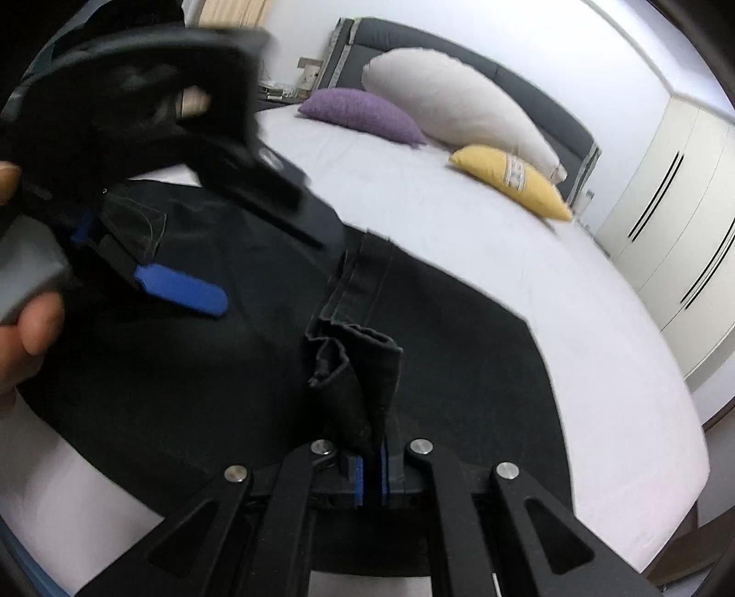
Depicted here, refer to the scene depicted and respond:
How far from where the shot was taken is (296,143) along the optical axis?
48.0cm

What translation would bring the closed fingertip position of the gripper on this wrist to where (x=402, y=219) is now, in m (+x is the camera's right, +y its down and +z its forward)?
(0.043, -0.158, 0.217)

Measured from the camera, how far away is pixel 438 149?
3.229ft

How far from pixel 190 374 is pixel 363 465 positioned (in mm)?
94

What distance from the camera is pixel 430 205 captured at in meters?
0.425

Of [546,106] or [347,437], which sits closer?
[347,437]

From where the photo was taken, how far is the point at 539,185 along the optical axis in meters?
0.695

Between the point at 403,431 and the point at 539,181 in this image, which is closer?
the point at 403,431

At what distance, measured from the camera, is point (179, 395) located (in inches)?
4.30

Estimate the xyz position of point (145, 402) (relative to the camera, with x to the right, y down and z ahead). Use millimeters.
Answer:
(-105, 41, 100)

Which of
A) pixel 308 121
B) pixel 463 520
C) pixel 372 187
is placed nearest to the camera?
pixel 463 520

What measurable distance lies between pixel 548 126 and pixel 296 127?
1918 mm

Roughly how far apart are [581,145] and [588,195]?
55.8cm

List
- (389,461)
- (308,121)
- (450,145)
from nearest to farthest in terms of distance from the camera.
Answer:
(389,461) < (308,121) < (450,145)

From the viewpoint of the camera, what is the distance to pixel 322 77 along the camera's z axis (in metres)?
1.384

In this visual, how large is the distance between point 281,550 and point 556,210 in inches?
38.15

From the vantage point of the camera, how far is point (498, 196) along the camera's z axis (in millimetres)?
726

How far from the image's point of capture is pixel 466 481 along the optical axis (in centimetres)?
6.9

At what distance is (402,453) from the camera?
8.2 cm

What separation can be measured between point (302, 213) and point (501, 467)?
0.107 meters

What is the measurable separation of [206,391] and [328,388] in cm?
7.6

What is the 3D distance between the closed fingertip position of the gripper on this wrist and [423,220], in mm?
301

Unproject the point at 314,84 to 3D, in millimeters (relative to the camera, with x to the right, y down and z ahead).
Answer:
(-361, -1587, 1449)

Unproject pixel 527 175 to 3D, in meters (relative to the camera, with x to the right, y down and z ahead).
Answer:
(0.493, -0.433, 0.702)

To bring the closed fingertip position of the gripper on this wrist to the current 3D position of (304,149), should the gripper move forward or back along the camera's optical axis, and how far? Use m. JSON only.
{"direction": "forward", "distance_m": 0.328}

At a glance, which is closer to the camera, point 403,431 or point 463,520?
point 463,520

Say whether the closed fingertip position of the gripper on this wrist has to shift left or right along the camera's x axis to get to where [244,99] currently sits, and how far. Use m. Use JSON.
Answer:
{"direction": "left", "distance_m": 0.031}
